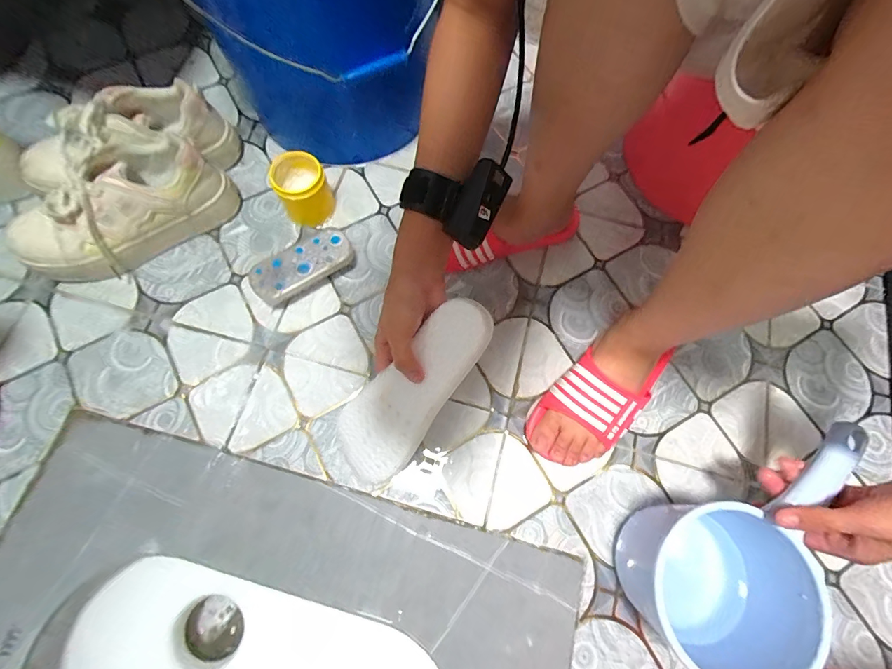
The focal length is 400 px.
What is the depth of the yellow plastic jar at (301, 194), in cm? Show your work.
Edges: (281, 153), (324, 223)
True size parallel to the image plane ~ 10.6 cm
Size in pixels = sqrt((324 - 281)**2 + (223 - 153)**2) = 82 px
Depth = focal length * true size / size in pixels = 400 * 10.6 / 82 = 51.7 cm
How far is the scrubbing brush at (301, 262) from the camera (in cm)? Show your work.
Edges: (254, 292), (346, 236)
True size parallel to the image plane ~ 13.5 cm
Size in pixels = sqrt((346 - 254)**2 + (292 - 236)**2) = 108 px
Depth = focal length * true size / size in pixels = 400 * 13.5 / 108 = 50.0 cm
